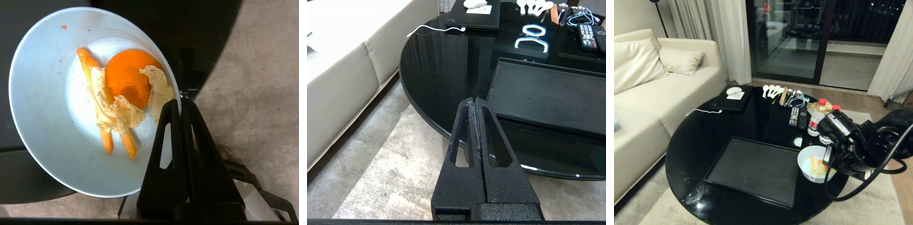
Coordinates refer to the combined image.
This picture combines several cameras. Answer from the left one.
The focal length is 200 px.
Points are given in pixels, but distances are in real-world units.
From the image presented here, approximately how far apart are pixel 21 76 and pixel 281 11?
0.74 meters

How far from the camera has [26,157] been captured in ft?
1.19

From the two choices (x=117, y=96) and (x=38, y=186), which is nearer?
(x=117, y=96)

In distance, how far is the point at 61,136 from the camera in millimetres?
171

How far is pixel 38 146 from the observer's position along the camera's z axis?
0.16 m

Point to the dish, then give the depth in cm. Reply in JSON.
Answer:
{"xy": [50, 125], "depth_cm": 16.8}

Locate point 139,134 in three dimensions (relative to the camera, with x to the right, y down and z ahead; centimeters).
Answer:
(-0.8, 1.8, 17.1)

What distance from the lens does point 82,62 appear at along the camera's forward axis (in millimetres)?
164

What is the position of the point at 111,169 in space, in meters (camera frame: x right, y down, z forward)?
(-0.030, 0.045, 0.165)

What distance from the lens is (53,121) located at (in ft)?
0.56

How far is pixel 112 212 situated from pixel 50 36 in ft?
3.15

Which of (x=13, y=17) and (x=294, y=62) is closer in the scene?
(x=13, y=17)

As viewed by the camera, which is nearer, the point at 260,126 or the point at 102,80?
the point at 102,80

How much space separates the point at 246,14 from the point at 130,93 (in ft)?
2.14

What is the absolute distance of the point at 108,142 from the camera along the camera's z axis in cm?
17.0

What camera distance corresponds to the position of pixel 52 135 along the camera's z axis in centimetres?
16.7

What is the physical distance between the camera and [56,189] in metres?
0.37

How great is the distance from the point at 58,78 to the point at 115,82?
53mm
